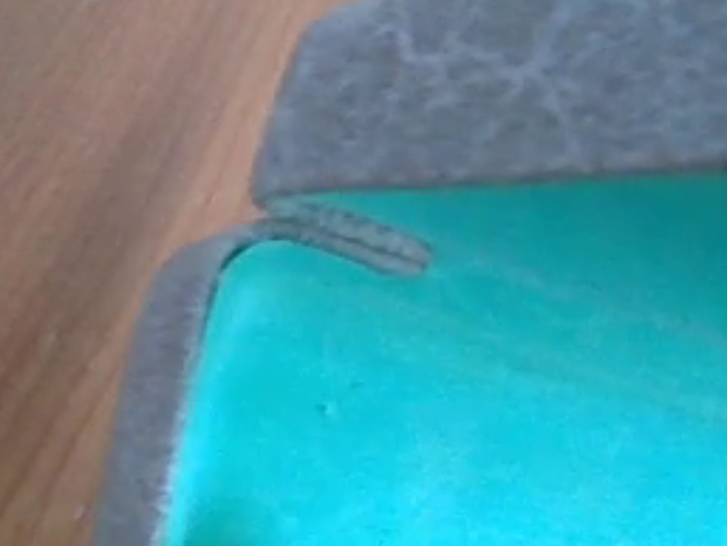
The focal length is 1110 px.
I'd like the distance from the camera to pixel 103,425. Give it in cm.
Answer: Pixel 103,425 sits about 20.2 centimetres away.
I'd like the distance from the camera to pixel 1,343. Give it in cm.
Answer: Pixel 1,343 sits about 19.7 centimetres away.
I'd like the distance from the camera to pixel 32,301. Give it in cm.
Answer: Pixel 32,301 sits about 20.6 centimetres away.
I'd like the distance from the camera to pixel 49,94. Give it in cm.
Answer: Pixel 49,94 sits about 23.0 centimetres away.
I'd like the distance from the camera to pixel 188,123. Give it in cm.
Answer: Pixel 188,123 sits about 25.1 centimetres away.
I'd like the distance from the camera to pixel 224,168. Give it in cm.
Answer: Pixel 224,168 sits about 25.1 centimetres away.
